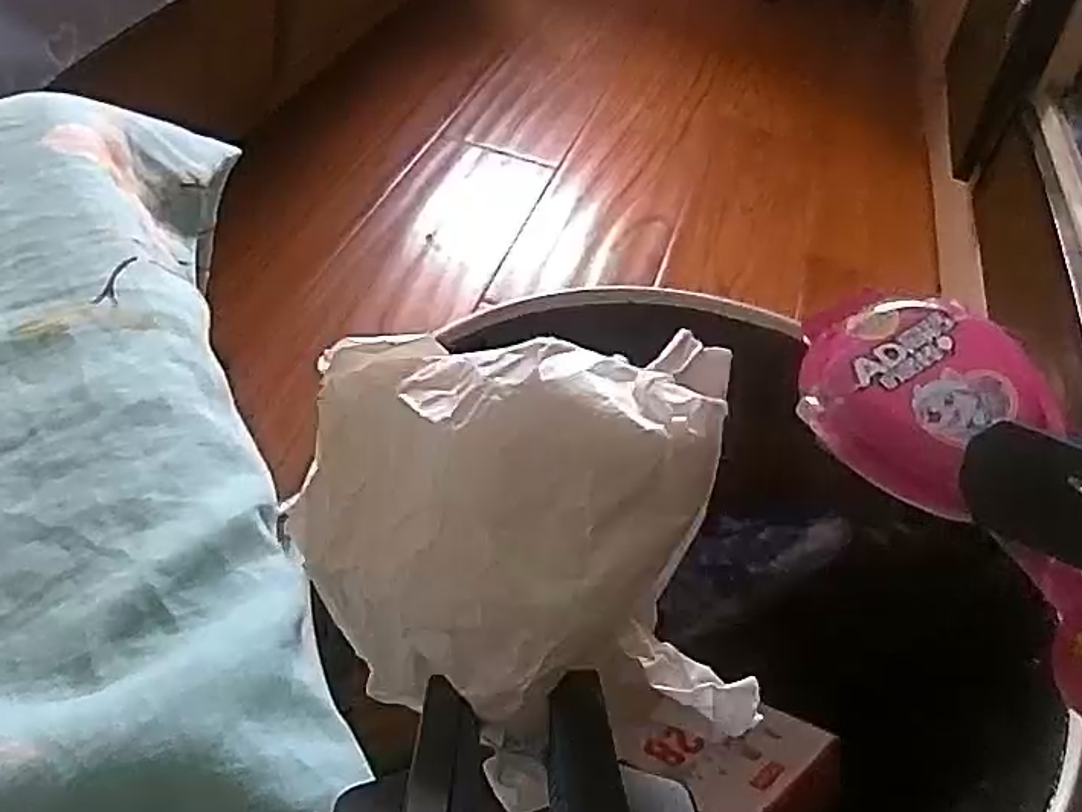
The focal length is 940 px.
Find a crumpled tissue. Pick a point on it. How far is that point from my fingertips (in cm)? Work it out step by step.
Where the fingertips would meet: pixel (510, 709), depth: about 13.1 cm
Crumpled tissue: pixel (513, 533), depth: about 10.2 cm
Forward = object depth - fingertip depth = 10.2 - 13.1 = -2.9 cm
Right of the fingertips: about 0.0 cm
Down from the fingertips: about -2.7 cm
Straight-line distance = sqrt(forward^2 + right^2 + down^2) = sqrt((-2.9)^2 + 0.0^2 + (-2.7)^2) = 4.0 cm
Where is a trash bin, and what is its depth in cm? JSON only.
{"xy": [1055, 800], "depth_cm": 18.3}
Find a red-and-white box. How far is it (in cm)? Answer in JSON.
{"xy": [734, 762], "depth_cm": 27.0}
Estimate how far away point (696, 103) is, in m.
1.335
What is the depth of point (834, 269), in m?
1.109
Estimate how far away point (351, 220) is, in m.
1.017
